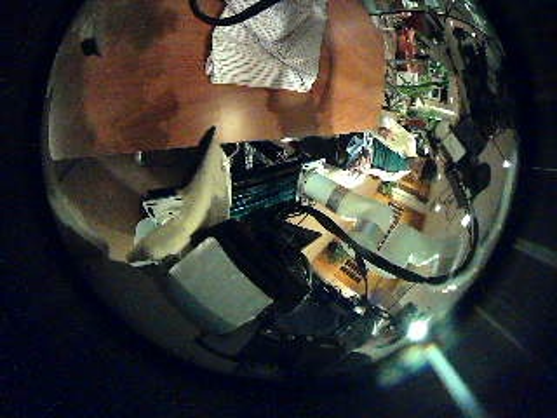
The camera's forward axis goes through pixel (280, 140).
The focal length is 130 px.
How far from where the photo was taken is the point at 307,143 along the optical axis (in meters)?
1.131

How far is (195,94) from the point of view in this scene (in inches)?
7.14

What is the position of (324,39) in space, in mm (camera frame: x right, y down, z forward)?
(121, -280, 294)

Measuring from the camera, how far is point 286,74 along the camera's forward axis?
0.814ft

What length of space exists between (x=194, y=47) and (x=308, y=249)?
12.651 feet

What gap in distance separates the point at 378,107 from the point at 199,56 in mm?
840

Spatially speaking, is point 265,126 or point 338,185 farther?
point 338,185

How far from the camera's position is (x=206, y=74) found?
180 mm

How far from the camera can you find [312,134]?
0.361m

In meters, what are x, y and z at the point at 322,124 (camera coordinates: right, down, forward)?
(0.124, -0.048, 0.375)

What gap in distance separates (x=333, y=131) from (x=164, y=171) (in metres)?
1.048

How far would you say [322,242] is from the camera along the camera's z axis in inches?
117.30

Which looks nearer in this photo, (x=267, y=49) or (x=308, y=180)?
(x=267, y=49)

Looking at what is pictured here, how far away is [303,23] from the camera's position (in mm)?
221

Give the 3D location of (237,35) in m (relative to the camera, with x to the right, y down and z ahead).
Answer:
(-0.069, -0.169, 0.168)

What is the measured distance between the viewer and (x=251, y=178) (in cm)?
35.2

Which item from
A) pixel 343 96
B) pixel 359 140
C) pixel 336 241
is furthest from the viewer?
pixel 336 241

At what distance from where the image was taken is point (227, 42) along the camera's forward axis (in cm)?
16.1

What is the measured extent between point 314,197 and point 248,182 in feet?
0.776

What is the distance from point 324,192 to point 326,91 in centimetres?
31.2

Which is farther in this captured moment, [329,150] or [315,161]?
[329,150]

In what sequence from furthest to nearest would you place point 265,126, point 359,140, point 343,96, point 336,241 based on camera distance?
1. point 336,241
2. point 359,140
3. point 343,96
4. point 265,126

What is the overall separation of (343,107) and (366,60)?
282 millimetres
